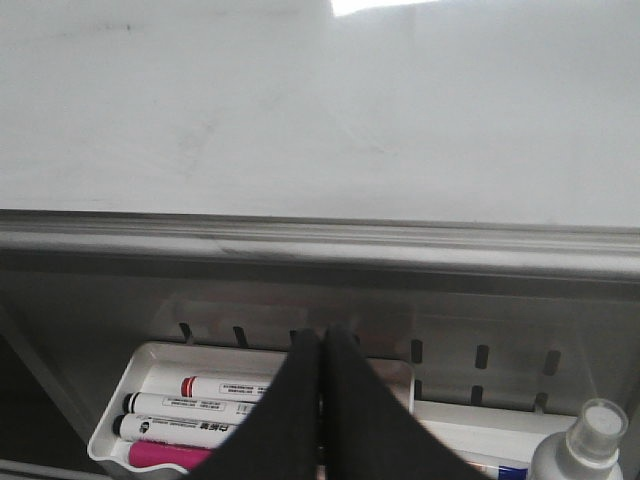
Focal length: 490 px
Out of the point at [109, 47] and the point at [347, 462], the one further from the camera is the point at [109, 47].
distance from the point at [347, 416] to the point at [102, 152] is roughly 0.21 meters
From the viewpoint of this photo, the point at [412, 32] is 0.21 meters away.
The image puts the point at [102, 152] at a depth of 0.24 meters.
Comparing the point at [471, 160] and the point at [347, 416], the more distant object is the point at [471, 160].
Relative to the camera, the point at [454, 74] sits at a depth of 0.21 meters.
